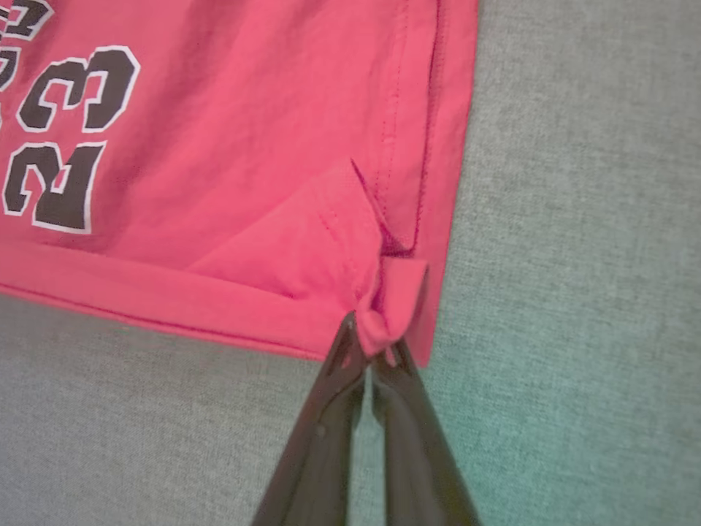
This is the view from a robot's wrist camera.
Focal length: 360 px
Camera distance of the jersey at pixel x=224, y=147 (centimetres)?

15.4 centimetres

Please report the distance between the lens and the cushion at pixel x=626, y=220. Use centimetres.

11.8 centimetres

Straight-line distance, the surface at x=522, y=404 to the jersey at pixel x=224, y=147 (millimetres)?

151 millimetres

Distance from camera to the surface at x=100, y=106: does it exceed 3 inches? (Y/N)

Y

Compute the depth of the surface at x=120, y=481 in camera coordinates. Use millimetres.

156 millimetres

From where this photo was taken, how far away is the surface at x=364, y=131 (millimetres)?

143 millimetres

